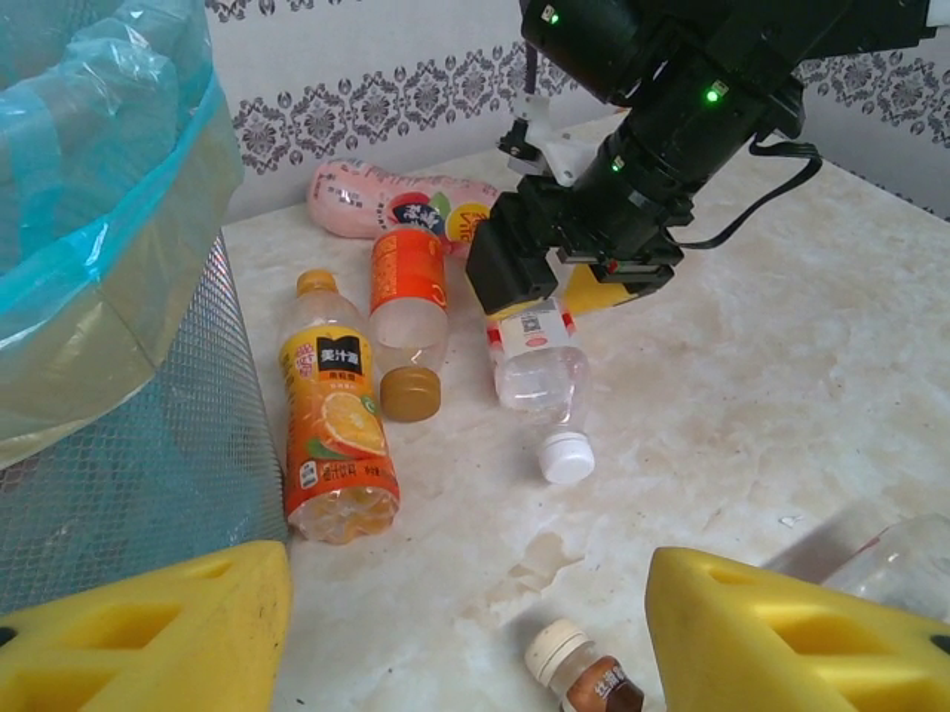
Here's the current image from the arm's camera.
If the image is rotated 180 degrees, which side of the white cap seen at (567, 459) does the orange-labelled juice bottle seen at (339, 430) end up on: right or left?
right

To wedge a folded napkin into the gap between the orange-labelled juice bottle seen at (339, 430) and the white cap seen at (567, 459), which side of the white cap seen at (567, 459) should it go against, from the camera's view: right or left?
left

If this photo were mirrored left to right, would the part of the translucent light-blue plastic bag seen at (112, 141) end up on the left half?
no

Which way does the translucent light-blue plastic bag seen at (112, 141) travel if it's shoved outward, away from the photo's middle, left or right?
left

